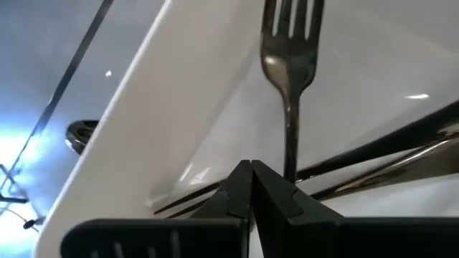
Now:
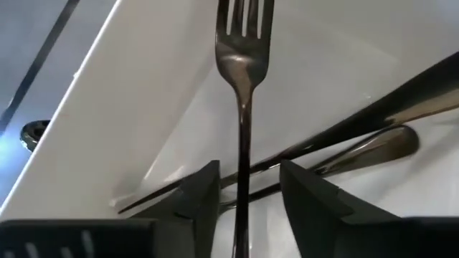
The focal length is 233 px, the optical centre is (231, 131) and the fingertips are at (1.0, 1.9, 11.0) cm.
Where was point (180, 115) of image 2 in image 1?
[217, 117]
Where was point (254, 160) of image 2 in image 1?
[300, 164]
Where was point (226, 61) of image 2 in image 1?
[271, 63]
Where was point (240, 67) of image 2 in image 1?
[287, 69]
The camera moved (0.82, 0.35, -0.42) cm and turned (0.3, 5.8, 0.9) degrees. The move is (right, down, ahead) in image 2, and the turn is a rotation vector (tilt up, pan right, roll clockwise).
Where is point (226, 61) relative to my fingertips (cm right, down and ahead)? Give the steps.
In image 1: (271, 63)
Lens distortion: small
With the camera's turn undone = (271, 63) rotated by (-0.3, -5.8, -0.9) degrees = (246, 65)
Parallax in x = 246 - 226 = 20 px
Pixels from centre = 246 - 231 = 15 px
Depth = (focal length × move right - pixels from centre × move ahead) / parallax = (233 × 0.82 - 15 × (-0.42)) / 20 = (191.06 - (-6.3)) / 20 = 197.36 / 20 = 9.9 cm
Right of the camera = (x - centre x) × depth / focal length = (226 - 231) × 9.9 / 233 = -0.2 cm
Down from the camera = (y - centre y) × depth / focal length = (61 - 131) × 9.9 / 233 = -3.0 cm
Offset = (right, down, depth) - fingertips = (-0.2, -3.0, 9.9) - (1.0, 1.9, 11.0) = (-1.2, -4.9, -1.1) cm
If I closed now, would that point be between the fingertips? no
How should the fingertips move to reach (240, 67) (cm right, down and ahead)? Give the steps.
In image 1: (287, 69)
Lens distortion: small
With the camera's turn undone = (287, 69) rotated by (-0.3, -5.8, -0.9) degrees = (262, 71)
Parallax in x = 262 - 240 = 22 px
Pixels from centre = 262 - 231 = 31 px
Depth = (focal length × move right - pixels from centre × move ahead) / parallax = (233 × 0.82 - 31 × (-0.42)) / 22 = (191.06 - (-13.02)) / 22 = 204.08 / 22 = 9.3 cm
Right of the camera = (x - centre x) × depth / focal length = (240 - 231) × 9.3 / 233 = 0.4 cm
Down from the camera = (y - centre y) × depth / focal length = (67 - 131) × 9.3 / 233 = -2.6 cm
Offset = (right, down, depth) - fingertips = (0.4, -2.6, 9.3) - (1.0, 1.9, 11.0) = (-0.6, -4.5, -1.7) cm
If I closed now, would that point be between the fingertips? no
